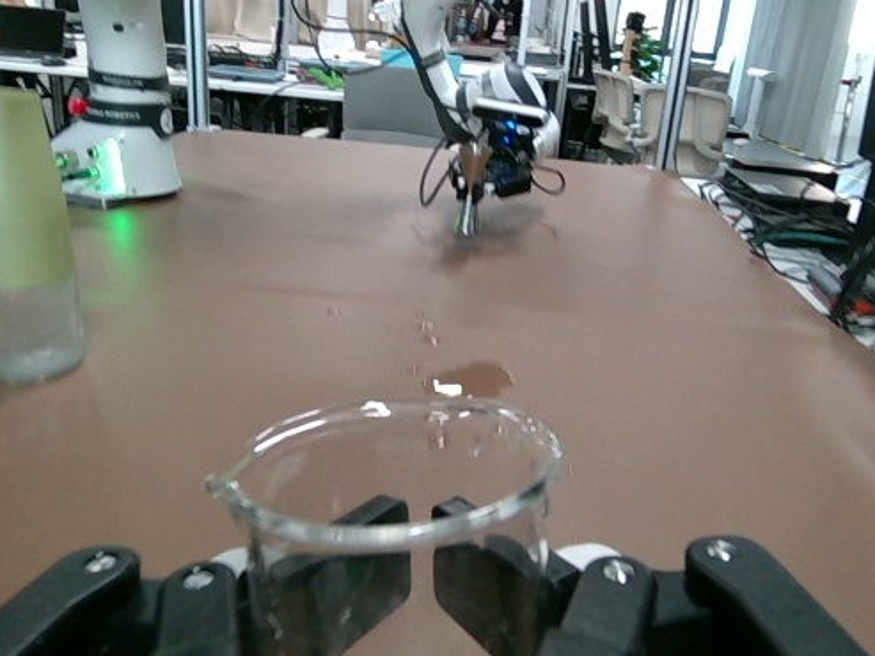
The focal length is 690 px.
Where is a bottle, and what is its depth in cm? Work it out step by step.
Position in the image: (18, 233)
Opposite edges: (1, 88), (37, 382)
Span in the image = √((37 - 1)² + (382 - 88)²) = 296 px
Real span ≈ 23.7 cm
Distance from the camera = focal length × real span / span in the image = 690 × 23.7 / 296 = 55.2 cm
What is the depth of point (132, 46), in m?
0.980
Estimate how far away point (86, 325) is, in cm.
66.9
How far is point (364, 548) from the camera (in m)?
0.099
